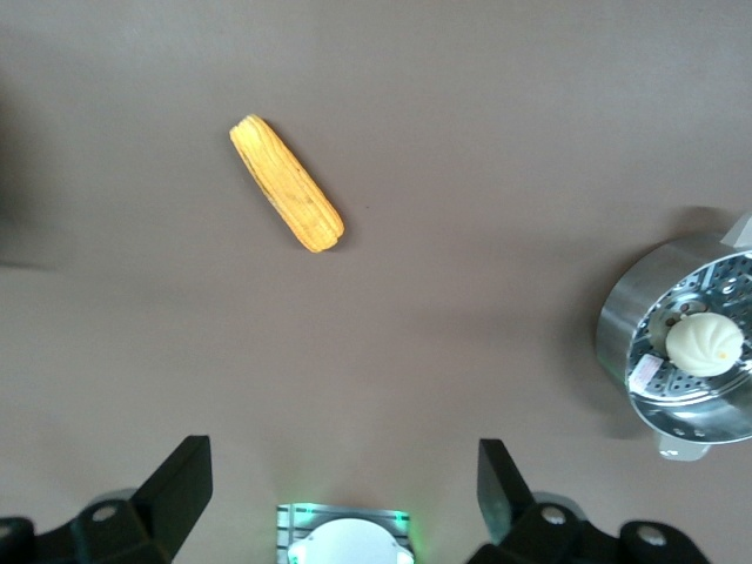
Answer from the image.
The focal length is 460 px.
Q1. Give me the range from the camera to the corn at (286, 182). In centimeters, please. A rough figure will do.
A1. About 46 cm.

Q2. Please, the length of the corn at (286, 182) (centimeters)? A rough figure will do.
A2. About 15 cm.

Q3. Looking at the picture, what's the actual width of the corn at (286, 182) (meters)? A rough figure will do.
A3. About 0.05 m.

